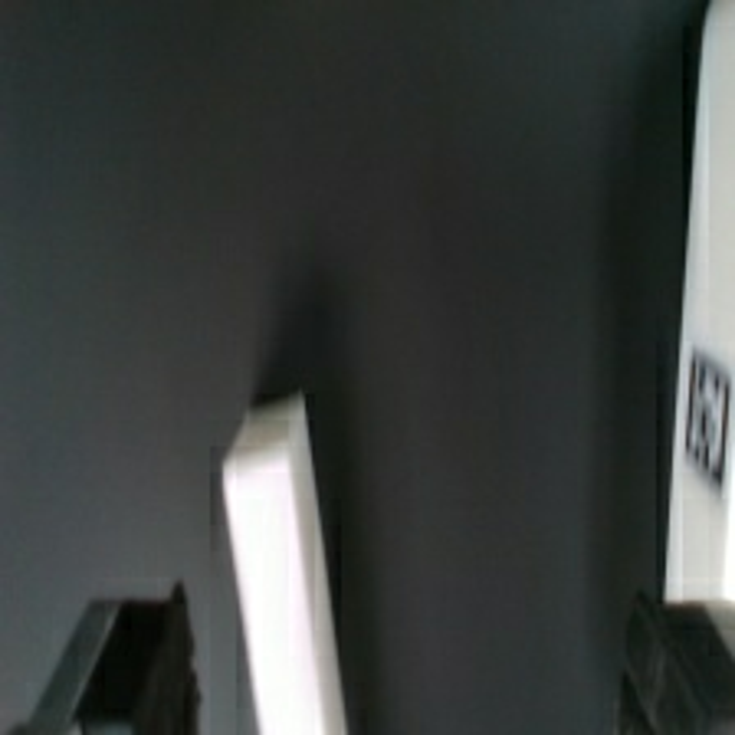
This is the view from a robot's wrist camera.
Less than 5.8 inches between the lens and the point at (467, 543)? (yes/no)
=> No.
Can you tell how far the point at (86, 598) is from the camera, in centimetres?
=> 19.6 centimetres.
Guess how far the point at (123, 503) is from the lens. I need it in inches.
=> 7.5 inches.
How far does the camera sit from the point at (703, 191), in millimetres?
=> 161 millimetres.
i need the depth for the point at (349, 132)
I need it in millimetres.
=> 172 millimetres.
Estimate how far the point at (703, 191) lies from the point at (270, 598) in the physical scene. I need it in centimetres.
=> 15.2 centimetres.
